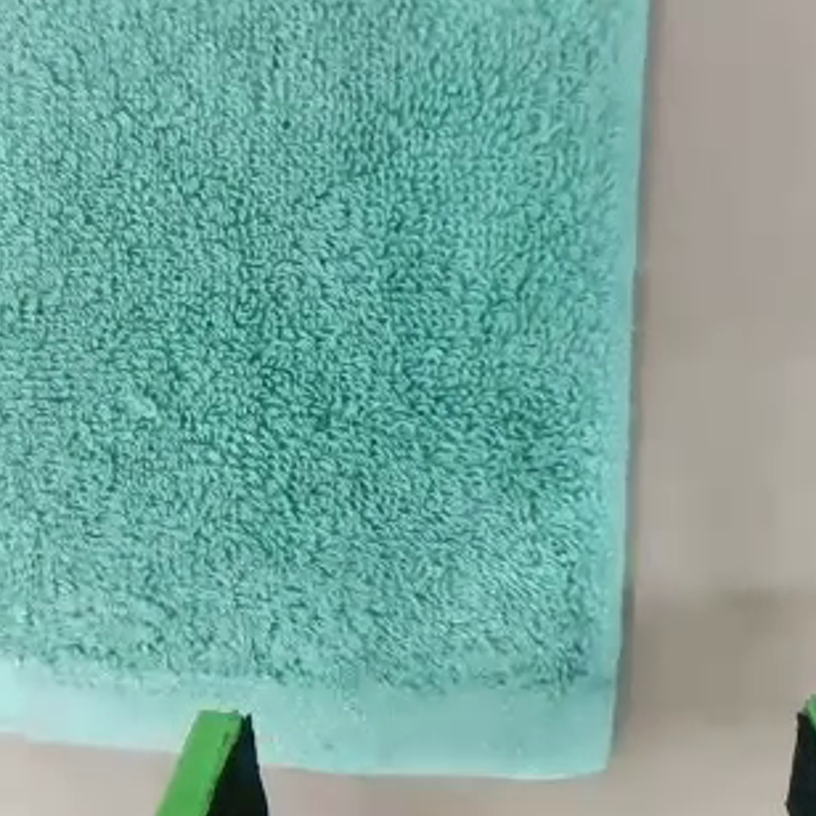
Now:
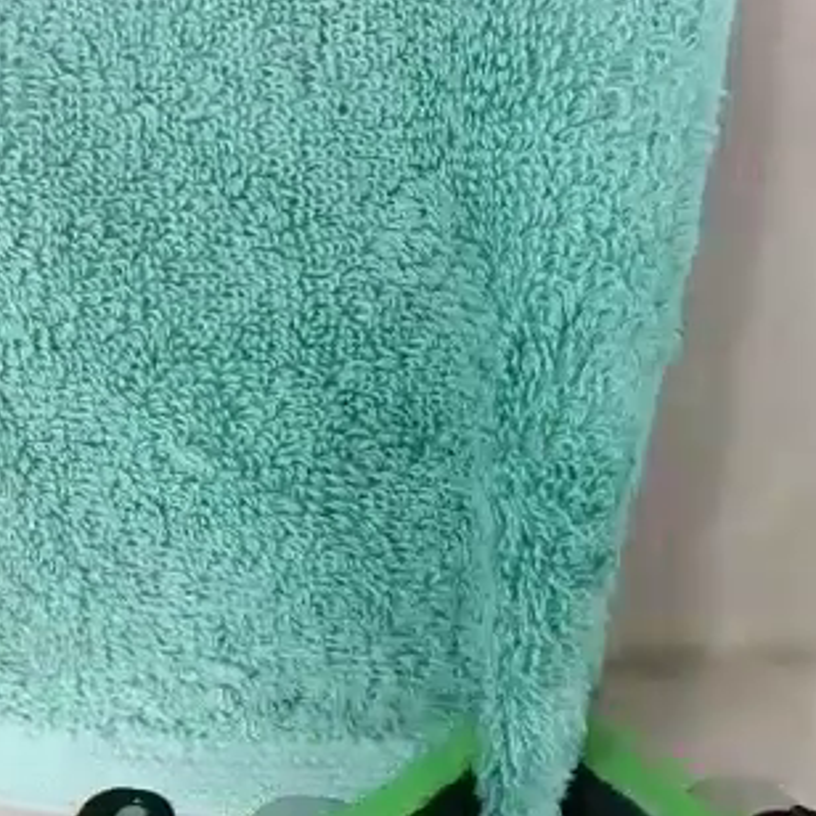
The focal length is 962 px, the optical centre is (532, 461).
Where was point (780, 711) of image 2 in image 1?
[758, 653]
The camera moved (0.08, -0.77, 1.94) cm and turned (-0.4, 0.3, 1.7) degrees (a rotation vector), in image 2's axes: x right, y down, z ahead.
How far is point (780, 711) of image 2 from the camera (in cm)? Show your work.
In image 1: (758, 653)
Lens distortion: too large to triangulate
Depth ≈ 14.3 cm
